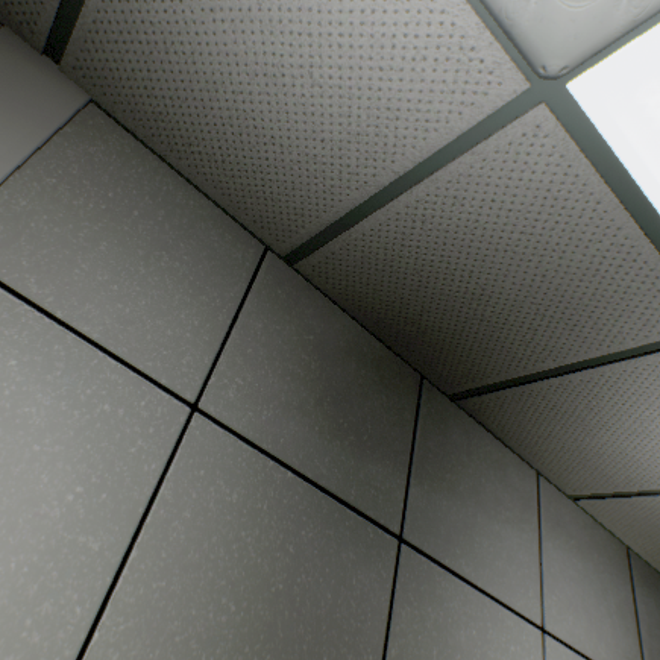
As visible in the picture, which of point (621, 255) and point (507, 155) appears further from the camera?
point (621, 255)

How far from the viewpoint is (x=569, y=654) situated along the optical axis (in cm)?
230

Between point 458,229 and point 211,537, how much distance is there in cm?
115

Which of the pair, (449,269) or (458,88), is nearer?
(458,88)

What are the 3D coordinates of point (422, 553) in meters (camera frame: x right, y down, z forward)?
(0.32, 0.81, 1.86)

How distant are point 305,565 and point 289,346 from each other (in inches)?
27.3

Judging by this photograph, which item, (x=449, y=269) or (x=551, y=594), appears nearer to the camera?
(x=449, y=269)

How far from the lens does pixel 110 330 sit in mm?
1275

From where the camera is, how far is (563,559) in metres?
2.53

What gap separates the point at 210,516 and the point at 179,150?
3.71 feet

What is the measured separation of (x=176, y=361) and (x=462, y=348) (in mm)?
1129

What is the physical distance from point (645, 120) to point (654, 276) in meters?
0.52

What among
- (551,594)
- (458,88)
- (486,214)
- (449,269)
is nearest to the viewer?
(458,88)

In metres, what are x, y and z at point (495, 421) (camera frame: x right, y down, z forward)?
(0.73, 0.41, 2.33)

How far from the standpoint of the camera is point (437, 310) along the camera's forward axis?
1.85 meters

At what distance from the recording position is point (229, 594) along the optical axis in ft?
4.24

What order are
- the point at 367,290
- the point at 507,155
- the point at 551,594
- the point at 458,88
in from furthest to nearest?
1. the point at 551,594
2. the point at 367,290
3. the point at 507,155
4. the point at 458,88

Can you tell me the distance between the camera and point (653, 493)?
2.51 meters

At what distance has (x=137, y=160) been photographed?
4.97ft

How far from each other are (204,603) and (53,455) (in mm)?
537

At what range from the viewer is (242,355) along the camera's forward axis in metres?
1.57

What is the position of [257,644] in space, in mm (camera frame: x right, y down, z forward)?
(-201, 830, 1304)

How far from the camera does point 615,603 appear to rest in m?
2.73
